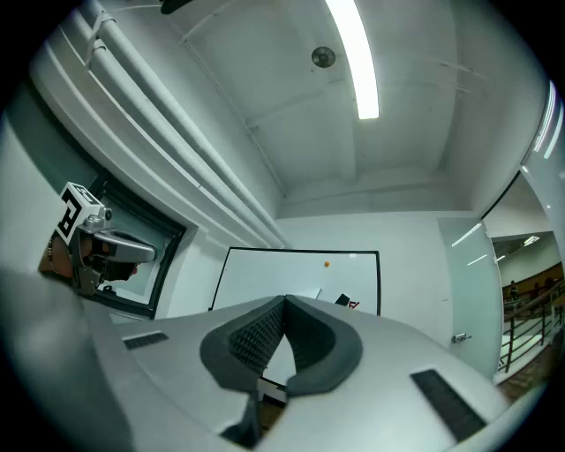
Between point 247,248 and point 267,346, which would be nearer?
point 267,346

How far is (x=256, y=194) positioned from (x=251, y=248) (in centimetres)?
98.4

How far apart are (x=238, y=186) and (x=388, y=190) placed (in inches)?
86.10

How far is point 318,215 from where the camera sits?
1906 mm

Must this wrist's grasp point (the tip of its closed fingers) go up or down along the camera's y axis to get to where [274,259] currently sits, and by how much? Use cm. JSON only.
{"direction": "down", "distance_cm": 18.8}

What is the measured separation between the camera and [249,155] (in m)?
1.688

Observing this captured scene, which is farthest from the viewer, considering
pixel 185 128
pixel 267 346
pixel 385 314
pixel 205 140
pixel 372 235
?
pixel 372 235

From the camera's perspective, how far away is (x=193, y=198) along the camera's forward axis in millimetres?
1053

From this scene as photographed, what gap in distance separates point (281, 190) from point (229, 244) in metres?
1.462

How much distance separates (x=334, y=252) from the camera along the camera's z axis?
828mm

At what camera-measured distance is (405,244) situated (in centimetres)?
122.1

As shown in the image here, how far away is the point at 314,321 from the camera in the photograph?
0.065 meters

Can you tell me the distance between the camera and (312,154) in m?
1.884

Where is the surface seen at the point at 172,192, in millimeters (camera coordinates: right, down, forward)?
(-897, -283, 873)

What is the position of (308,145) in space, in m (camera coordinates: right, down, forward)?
(0.360, -1.205, 1.763)

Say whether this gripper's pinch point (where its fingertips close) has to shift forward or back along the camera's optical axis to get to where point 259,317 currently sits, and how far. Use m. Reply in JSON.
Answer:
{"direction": "back", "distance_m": 0.036}

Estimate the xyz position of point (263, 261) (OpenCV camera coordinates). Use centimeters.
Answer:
(-15.5, 26.2, 98.4)

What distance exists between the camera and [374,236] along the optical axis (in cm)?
143.4

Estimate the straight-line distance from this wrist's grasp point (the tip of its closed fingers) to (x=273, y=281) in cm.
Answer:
84.0

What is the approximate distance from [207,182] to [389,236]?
6.325 feet

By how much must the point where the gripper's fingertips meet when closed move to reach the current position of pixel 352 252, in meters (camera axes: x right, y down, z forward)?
(0.440, 0.104, 0.674)

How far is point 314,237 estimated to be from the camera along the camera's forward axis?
68.74 inches

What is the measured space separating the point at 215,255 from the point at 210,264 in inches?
4.19

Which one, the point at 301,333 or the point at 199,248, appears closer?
the point at 301,333

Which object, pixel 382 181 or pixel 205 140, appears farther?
pixel 382 181

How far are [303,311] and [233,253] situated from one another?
1168mm

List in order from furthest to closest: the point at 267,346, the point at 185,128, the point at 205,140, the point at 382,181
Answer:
the point at 382,181, the point at 205,140, the point at 185,128, the point at 267,346
